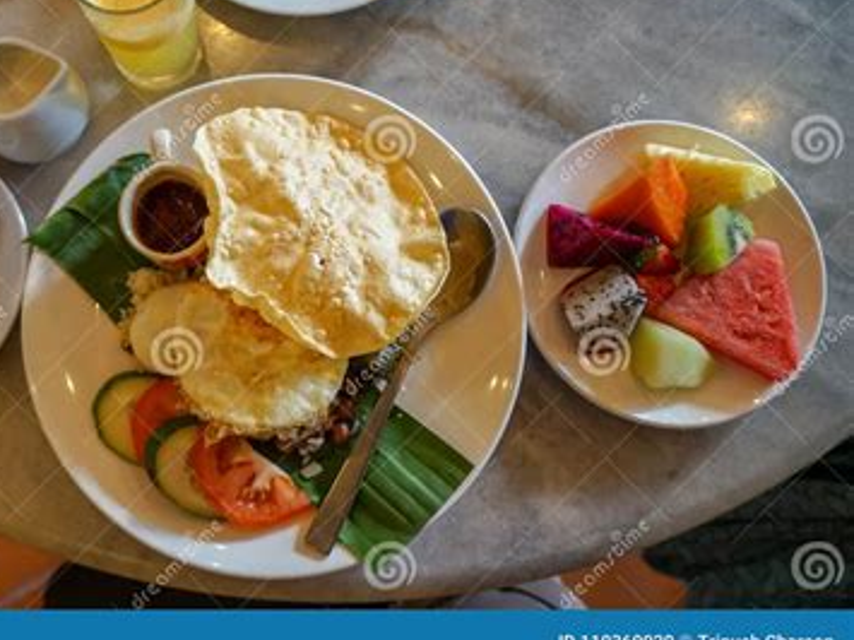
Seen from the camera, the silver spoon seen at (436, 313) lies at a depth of 0.749 metres.
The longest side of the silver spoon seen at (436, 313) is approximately 0.197 metres.
